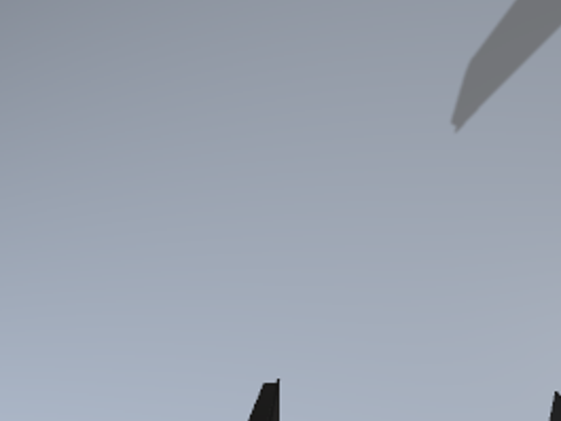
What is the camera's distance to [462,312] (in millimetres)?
151

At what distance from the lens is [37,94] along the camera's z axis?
0.269 metres

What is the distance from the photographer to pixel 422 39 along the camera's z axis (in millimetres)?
181

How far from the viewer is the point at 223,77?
21.8cm

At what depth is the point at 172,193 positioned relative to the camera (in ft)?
0.702
